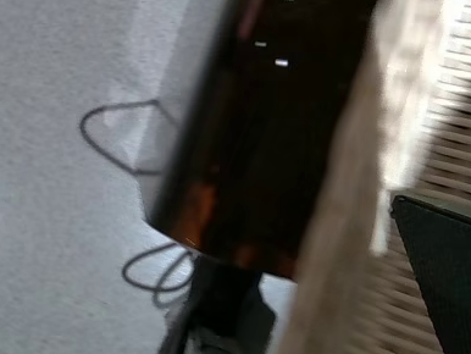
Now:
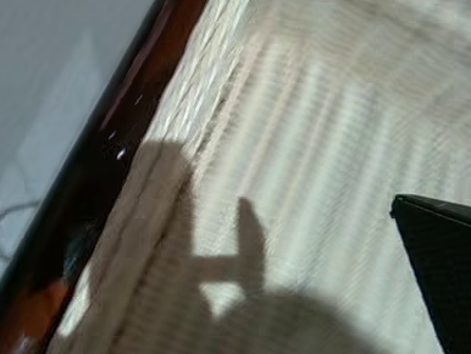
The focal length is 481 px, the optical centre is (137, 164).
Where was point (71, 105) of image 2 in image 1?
out of view
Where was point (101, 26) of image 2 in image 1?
out of view
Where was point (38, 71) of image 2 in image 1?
out of view
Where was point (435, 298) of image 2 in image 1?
on the gripper
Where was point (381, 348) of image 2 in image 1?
out of view
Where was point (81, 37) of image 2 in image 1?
out of view
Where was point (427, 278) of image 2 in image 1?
on the gripper
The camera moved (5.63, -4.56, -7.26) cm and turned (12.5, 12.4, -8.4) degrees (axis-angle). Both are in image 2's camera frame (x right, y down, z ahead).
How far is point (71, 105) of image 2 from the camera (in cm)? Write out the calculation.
In image 1: out of view, so can't triangulate
Depth by eye: about 57.4 cm
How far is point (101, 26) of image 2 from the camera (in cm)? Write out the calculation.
In image 1: out of view, so can't triangulate
Depth by eye: about 58.2 cm
